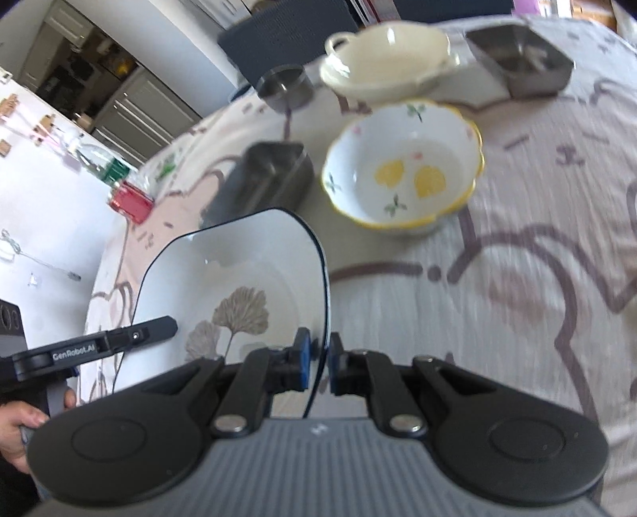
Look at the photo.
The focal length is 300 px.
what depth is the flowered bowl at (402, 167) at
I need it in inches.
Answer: 12.1 in.
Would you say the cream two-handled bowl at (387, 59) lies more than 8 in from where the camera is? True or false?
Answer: True.
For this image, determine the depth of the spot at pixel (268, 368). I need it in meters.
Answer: 0.085 m.
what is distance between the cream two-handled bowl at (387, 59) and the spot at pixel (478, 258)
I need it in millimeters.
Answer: 392 mm.
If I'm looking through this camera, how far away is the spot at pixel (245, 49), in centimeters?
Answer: 72.4 cm.
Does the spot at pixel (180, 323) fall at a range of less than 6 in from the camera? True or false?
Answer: False.
